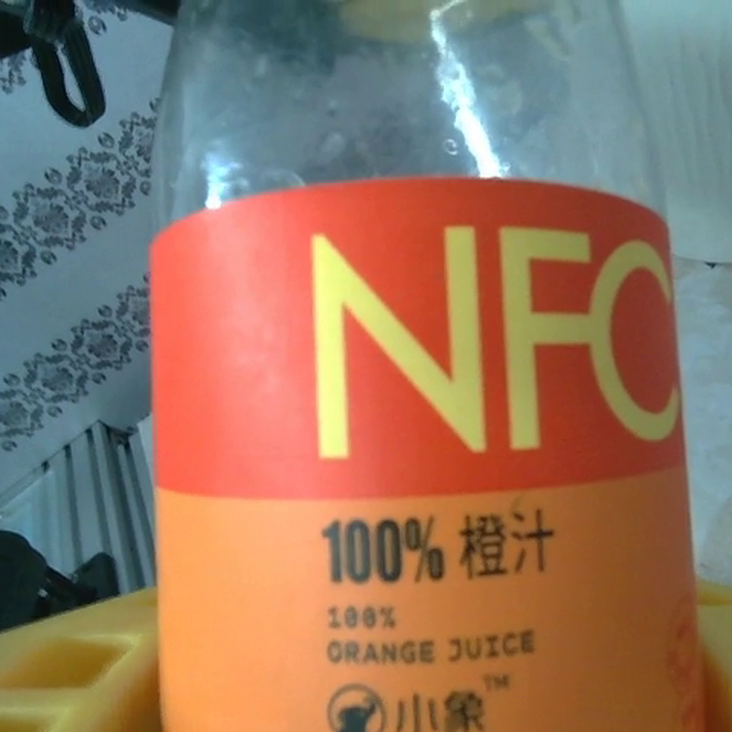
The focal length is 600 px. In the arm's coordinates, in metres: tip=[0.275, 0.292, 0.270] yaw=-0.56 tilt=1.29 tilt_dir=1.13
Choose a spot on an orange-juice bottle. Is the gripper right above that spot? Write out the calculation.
Orange-juice bottle: pixel (417, 427)
Spot straight below the gripper: (436, 599)
Offset right in the image ≈ 0.018 m (measured in the arm's xy plane; from this camera angle, the point appears left of the landing spot)
Offset up in the image ≈ -0.009 m (measured in the arm's xy plane; from this camera angle, the point appears above the landing spot)
Image right, in the arm's axes = (cos(yaw), sin(yaw)) = (cos(-0.56), sin(-0.56)) = (0.847, -0.531)
Image up, in the arm's axes = (-sin(yaw), cos(yaw)) = (0.531, 0.847)
Move = offset right * image right + offset up * image up = 0.018 * (0.847, -0.531) + (-0.009) * (0.531, 0.847) = (0.010, -0.017) m
Goal = tip + move = (0.275, 0.292) + (0.010, -0.017) = (0.285, 0.275) m
Length of the move = sqrt(0.010^2 + (-0.017)^2) = 0.01972 m
Lined up (within 0.02 m)? 0.01972 < 0.02, so yes
